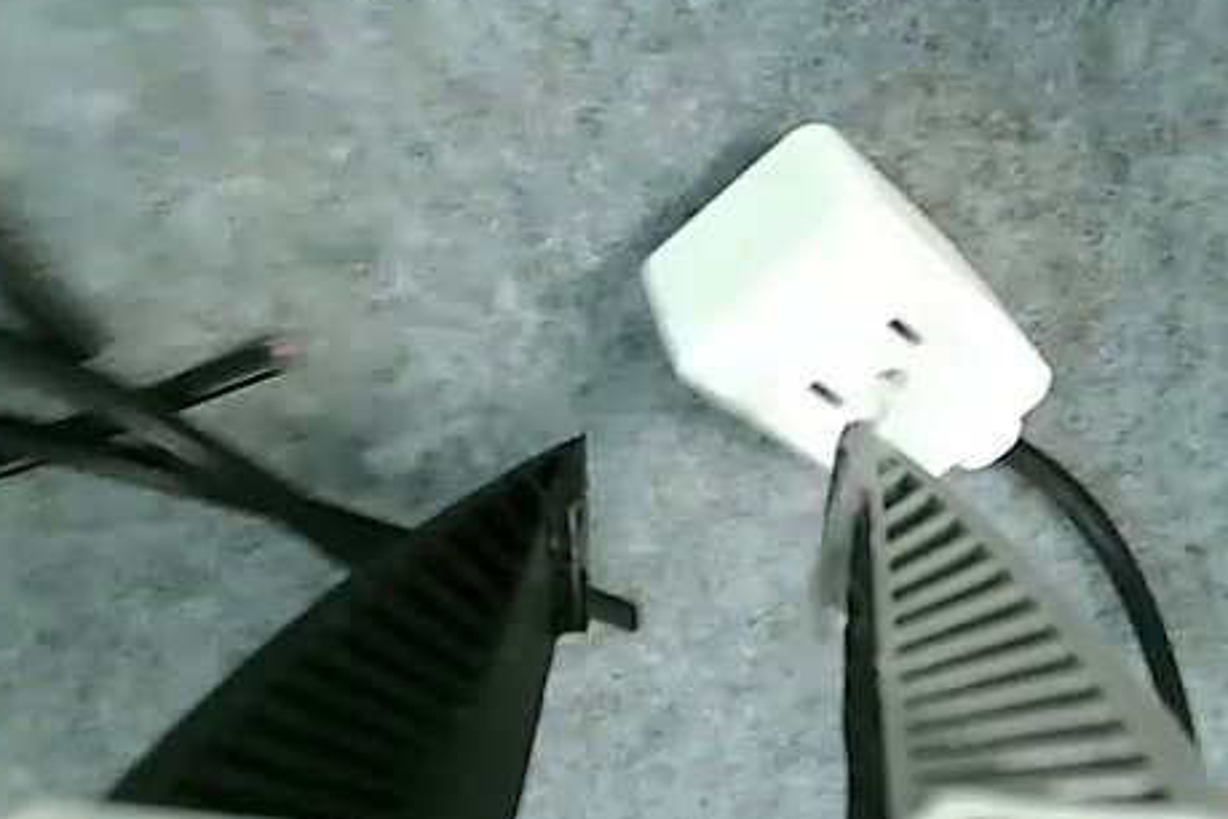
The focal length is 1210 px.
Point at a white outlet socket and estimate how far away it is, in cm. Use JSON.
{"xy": [846, 303], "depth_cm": 13.7}
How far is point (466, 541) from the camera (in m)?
0.111
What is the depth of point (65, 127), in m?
0.136
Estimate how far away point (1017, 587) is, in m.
0.100
